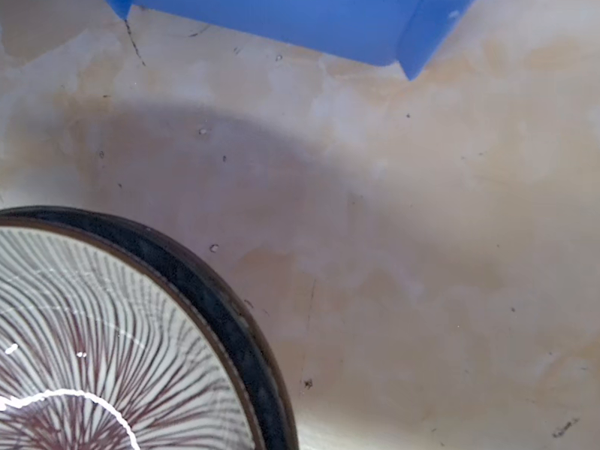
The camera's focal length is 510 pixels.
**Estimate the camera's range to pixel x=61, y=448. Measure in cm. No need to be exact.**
13

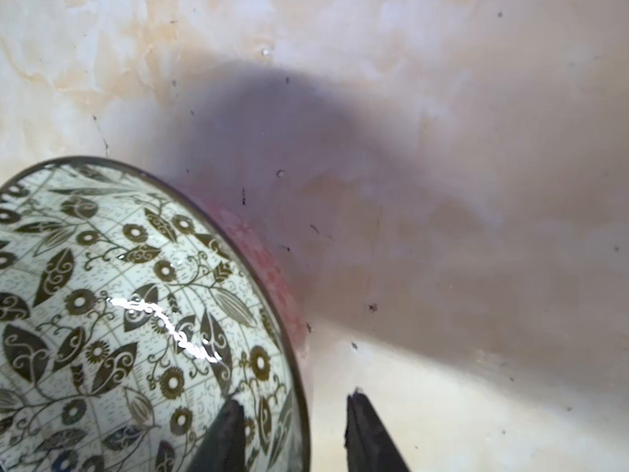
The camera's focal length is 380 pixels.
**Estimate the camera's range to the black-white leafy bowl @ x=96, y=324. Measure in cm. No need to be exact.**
14

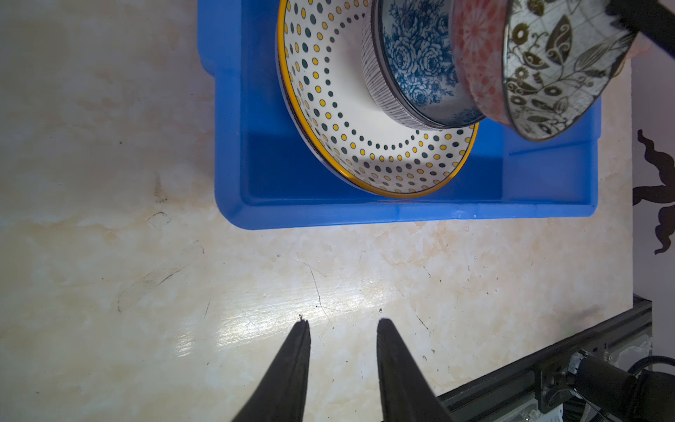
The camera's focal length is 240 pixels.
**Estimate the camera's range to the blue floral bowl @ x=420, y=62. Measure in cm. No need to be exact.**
14

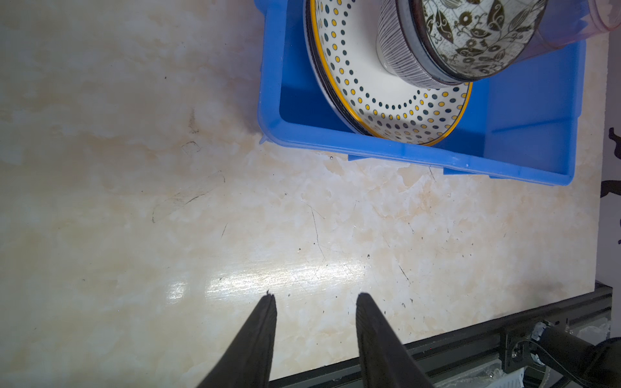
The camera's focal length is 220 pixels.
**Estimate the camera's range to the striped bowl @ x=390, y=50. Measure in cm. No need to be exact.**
18

